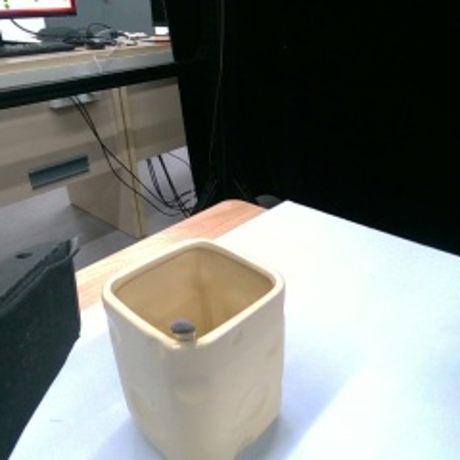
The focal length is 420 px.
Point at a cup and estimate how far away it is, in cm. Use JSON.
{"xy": [196, 357], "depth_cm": 18.8}
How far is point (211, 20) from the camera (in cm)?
122.6
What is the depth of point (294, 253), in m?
0.453
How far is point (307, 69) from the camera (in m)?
1.246
